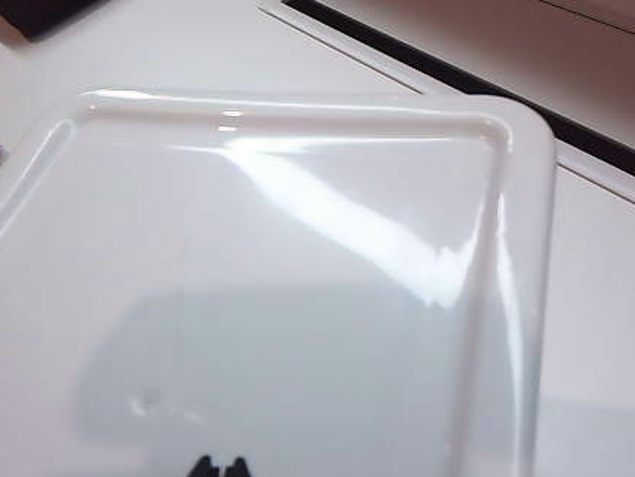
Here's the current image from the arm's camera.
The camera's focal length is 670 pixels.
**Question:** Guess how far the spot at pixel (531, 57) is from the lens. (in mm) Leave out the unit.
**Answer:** 399

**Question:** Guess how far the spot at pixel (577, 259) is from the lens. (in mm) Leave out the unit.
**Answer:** 310

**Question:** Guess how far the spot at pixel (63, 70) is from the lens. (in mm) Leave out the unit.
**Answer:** 484

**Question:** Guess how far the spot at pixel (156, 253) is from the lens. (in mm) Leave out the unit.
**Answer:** 143

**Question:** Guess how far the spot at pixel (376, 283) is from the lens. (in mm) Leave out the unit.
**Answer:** 129

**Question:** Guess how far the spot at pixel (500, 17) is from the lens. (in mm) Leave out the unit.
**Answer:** 427

